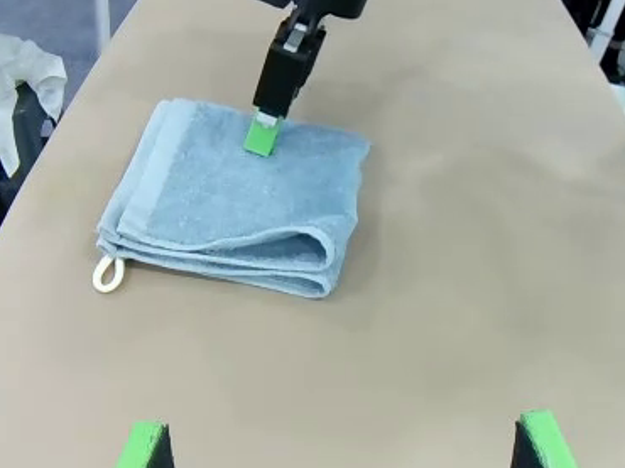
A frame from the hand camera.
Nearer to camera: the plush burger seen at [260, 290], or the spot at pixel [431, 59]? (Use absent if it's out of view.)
absent
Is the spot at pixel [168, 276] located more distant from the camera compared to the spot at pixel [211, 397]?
yes
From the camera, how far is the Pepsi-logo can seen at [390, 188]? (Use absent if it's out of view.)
absent
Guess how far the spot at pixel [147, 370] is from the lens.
~37.0 cm
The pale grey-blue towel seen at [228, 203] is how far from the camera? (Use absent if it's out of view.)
~47.2 cm
